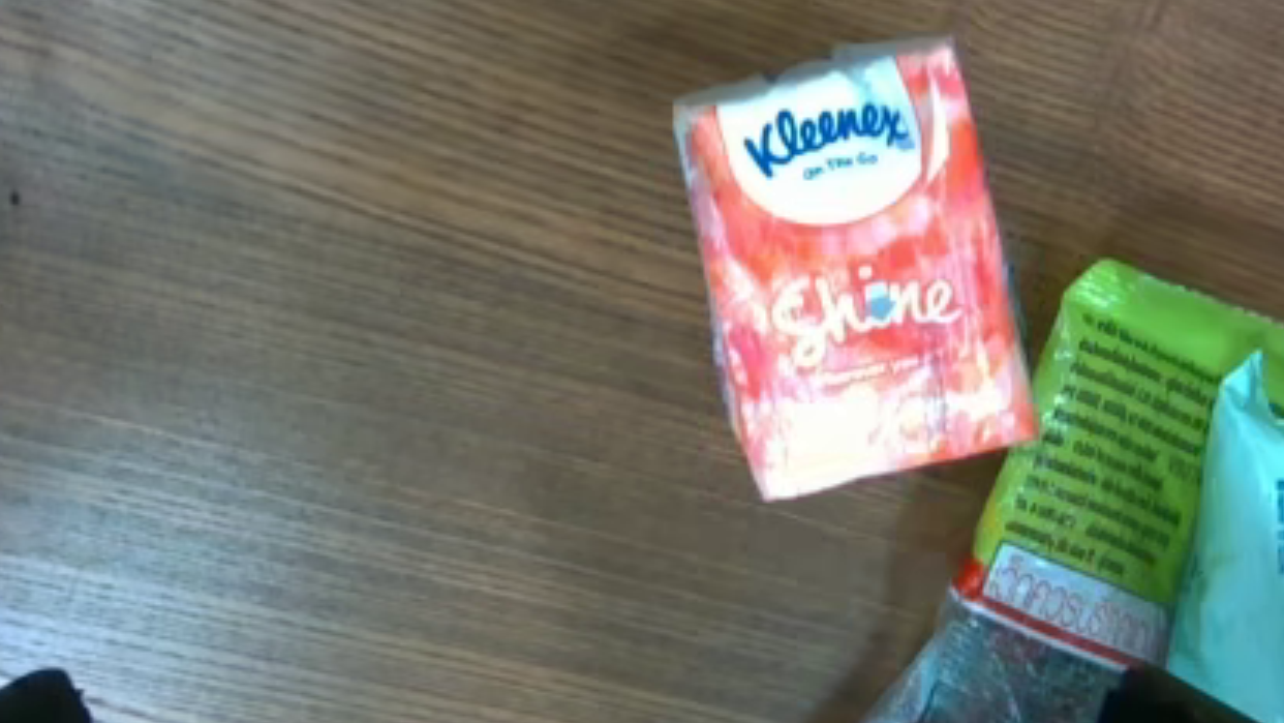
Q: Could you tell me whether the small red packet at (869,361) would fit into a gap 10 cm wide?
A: Yes
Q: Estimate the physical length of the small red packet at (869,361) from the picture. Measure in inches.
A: 2.9
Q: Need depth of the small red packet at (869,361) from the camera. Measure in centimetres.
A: 18.0
